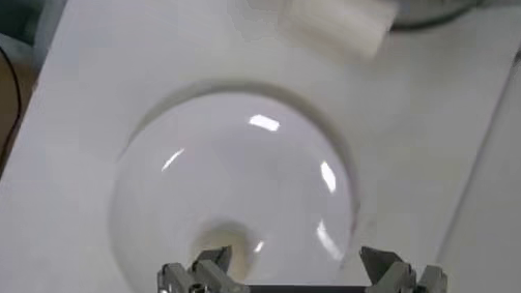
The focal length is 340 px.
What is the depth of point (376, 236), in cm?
49.8
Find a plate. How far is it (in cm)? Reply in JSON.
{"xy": [205, 157], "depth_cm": 44.7}
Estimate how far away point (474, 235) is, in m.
0.48
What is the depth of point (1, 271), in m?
0.42
